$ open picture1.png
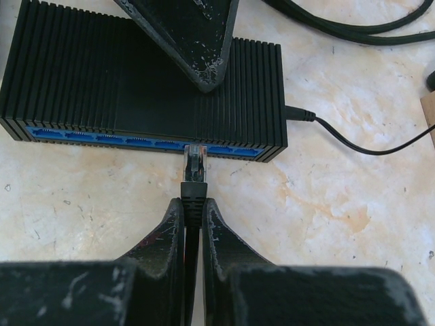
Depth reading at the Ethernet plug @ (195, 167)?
It's roughly 14.8 cm from the lens.
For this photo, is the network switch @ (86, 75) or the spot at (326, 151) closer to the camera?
The network switch @ (86, 75) is nearer.
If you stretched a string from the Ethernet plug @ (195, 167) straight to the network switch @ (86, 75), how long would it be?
Roughly 6.9 cm.
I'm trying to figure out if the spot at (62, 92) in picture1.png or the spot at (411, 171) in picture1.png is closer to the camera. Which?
The spot at (62, 92) in picture1.png is closer to the camera.
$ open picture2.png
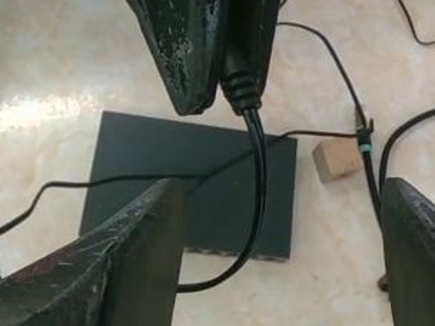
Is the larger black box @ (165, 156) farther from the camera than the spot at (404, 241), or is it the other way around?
The larger black box @ (165, 156) is further away.
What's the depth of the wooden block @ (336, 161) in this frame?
It's about 50.7 cm away.
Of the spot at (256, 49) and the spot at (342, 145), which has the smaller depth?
Pretty sure it's the spot at (256, 49).
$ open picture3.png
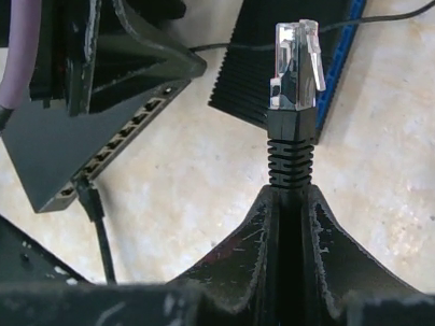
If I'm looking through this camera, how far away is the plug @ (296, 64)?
Looks like 11.0 cm.
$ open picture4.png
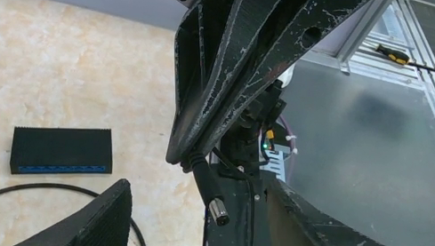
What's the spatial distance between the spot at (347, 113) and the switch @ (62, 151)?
roughly 56.7 cm
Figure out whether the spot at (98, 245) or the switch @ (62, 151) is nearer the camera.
The spot at (98, 245).
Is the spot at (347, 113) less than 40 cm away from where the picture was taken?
Nope.
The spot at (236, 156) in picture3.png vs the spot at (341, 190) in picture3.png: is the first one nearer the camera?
Nope.
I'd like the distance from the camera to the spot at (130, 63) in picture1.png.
About 14.7 cm.
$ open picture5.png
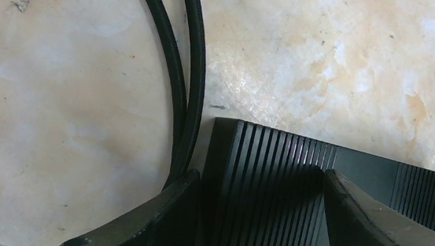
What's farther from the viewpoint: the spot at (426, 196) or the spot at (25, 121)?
Probably the spot at (426, 196).
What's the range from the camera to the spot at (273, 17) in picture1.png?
It's about 21.7 cm away.
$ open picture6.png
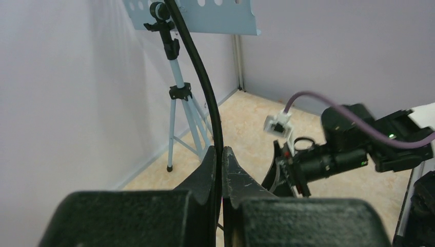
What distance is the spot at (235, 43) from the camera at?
Looks like 97.7 cm.
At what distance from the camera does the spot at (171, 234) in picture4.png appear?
54.0 cm, roughly.
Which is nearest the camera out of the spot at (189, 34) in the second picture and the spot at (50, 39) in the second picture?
That would be the spot at (189, 34) in the second picture.
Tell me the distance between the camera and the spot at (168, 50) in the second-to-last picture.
Depth: 14.8 cm.
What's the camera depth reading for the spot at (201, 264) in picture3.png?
8.7 cm from the camera.
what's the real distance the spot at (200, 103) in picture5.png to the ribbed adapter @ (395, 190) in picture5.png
The distance is about 10.4 cm.
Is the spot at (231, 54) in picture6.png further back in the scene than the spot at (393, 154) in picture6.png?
Yep.
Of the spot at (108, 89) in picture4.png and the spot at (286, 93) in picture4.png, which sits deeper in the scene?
Looks like the spot at (286, 93) in picture4.png.
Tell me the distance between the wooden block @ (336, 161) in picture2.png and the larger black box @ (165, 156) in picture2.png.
About 13.9 cm, straight-line.
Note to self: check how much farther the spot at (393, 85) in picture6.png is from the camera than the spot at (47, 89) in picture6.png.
I'd say 17.8 cm.
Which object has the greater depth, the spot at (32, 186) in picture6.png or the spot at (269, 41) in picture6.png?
The spot at (269, 41) in picture6.png.
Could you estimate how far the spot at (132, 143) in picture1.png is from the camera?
The depth is 14.9 cm.
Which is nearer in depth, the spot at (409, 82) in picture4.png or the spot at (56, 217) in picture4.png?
The spot at (56, 217) in picture4.png is closer.
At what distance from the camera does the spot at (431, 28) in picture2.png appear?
Estimated at 59.2 cm.
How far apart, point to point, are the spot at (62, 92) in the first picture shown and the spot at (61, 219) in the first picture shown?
I get 6.2 cm.
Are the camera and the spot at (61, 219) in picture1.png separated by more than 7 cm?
Yep.
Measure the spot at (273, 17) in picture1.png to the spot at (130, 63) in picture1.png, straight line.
It comes to 12.4 cm.
